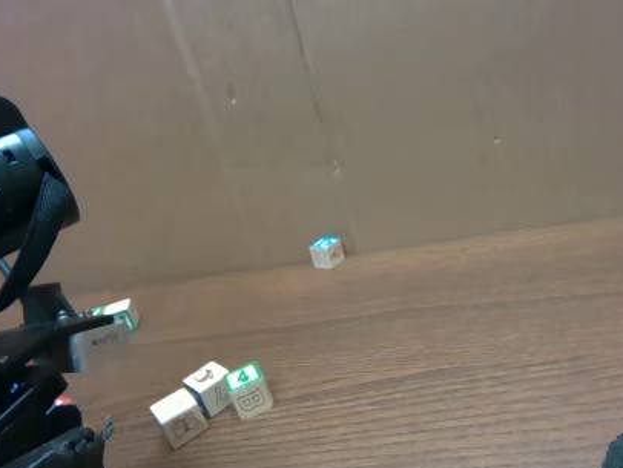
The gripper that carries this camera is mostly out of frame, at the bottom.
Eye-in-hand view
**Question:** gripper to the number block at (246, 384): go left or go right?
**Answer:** Left!

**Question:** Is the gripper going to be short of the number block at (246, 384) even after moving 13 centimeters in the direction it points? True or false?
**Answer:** True

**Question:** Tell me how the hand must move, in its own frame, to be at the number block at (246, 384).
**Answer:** 9.8 centimeters left, 17.3 centimeters down, 25.1 centimeters forward

